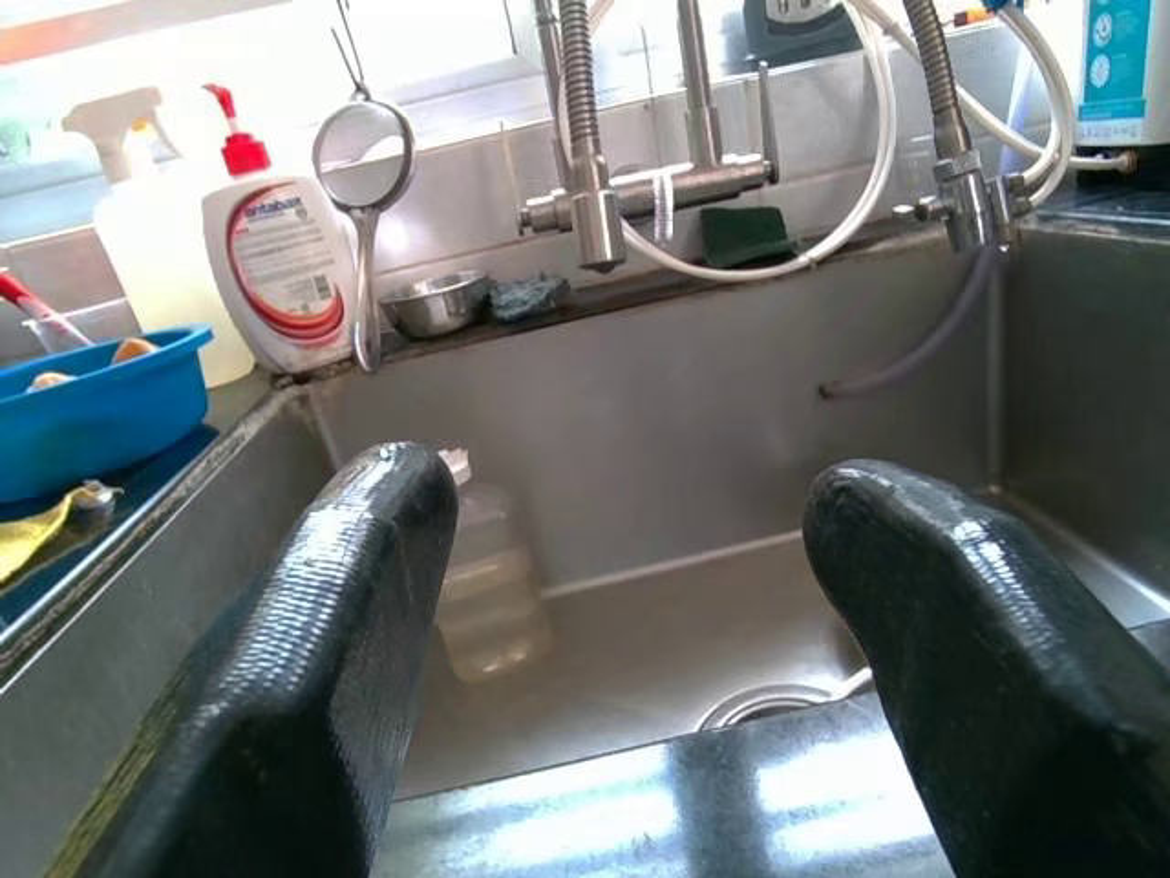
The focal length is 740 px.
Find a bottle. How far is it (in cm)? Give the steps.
Location: (278, 246)
Opposite edges: (225, 89), (318, 367)
Apparent span = √((318 - 225)² + (367 - 89)²) = 293 px
Real span ≈ 19.0 cm
Depth = focal length · real span / apparent span = 740 · 19.0 / 293 = 48.0 cm
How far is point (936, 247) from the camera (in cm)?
53.2
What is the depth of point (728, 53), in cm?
58.3
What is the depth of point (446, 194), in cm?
55.1
